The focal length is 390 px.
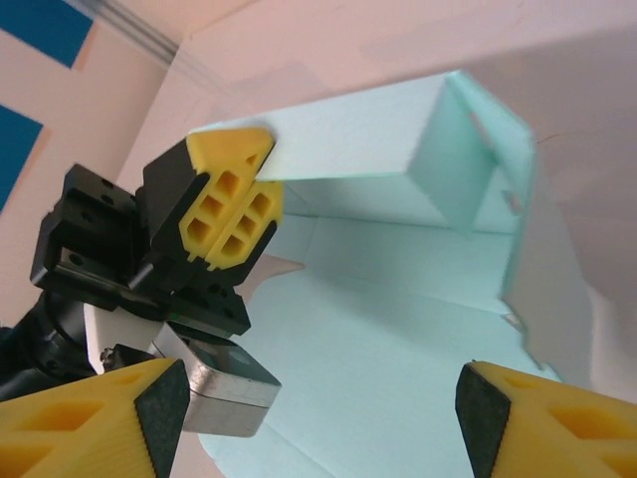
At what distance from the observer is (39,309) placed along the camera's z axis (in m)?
0.189

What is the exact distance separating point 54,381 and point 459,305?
204 mm

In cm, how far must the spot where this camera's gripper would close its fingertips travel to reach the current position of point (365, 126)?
8.8

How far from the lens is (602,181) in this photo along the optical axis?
6.79 inches

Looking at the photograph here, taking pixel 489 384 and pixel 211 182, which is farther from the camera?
pixel 211 182

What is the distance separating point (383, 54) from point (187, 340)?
26.5cm

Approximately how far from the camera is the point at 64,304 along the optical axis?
7.21 inches

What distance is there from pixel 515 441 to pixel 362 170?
3.43 inches

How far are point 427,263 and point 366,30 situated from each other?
227 millimetres

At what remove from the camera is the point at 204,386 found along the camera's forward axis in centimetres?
12.8

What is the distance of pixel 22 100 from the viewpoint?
0.641 meters

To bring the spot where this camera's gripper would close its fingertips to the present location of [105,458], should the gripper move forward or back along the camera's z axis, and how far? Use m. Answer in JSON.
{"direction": "back", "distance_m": 0.033}

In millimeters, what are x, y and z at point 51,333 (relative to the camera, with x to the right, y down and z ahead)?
(-126, 45, 184)

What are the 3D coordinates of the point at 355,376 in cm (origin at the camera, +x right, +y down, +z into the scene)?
(2.2, 7.8, 22.2)

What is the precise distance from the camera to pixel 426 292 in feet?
0.696

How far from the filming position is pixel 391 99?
13.6cm

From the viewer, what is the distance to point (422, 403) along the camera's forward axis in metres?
0.191

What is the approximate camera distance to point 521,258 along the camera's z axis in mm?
97

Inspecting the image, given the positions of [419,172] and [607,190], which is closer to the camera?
[419,172]

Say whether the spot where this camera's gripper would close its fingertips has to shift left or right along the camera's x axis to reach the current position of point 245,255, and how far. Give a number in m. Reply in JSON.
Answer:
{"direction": "left", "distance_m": 0.036}

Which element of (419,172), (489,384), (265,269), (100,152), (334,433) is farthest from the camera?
(100,152)

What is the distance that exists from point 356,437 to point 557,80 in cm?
21.7

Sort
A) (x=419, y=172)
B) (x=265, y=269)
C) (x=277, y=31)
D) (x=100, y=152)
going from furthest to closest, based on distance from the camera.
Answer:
(x=100, y=152) > (x=277, y=31) > (x=265, y=269) > (x=419, y=172)

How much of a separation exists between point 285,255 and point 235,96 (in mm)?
263

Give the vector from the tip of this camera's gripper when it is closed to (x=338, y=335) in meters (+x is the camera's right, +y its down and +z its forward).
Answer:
(0.012, 0.026, 0.148)

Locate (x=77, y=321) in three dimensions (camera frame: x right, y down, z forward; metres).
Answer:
(-0.112, 0.038, 0.181)

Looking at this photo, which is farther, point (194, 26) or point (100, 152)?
point (100, 152)
